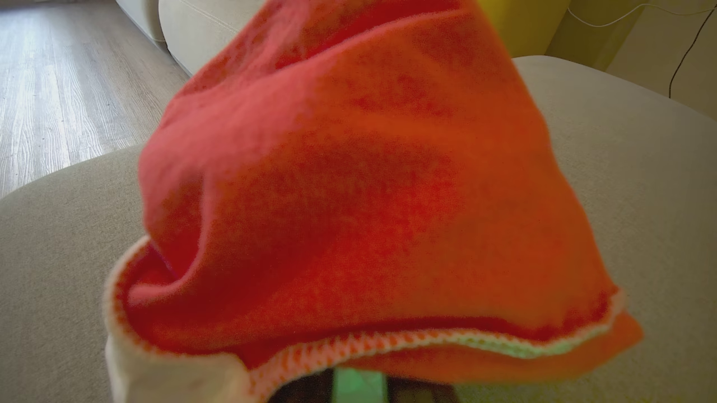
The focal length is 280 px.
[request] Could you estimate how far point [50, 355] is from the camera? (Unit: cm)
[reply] 14.0 cm
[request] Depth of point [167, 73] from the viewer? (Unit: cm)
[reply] 125.6 cm
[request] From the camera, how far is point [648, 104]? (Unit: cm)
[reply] 43.2 cm
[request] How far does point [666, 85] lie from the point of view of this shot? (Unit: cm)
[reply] 87.8 cm
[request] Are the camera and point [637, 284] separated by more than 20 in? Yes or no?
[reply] No
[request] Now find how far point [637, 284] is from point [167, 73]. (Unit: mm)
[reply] 1645 mm
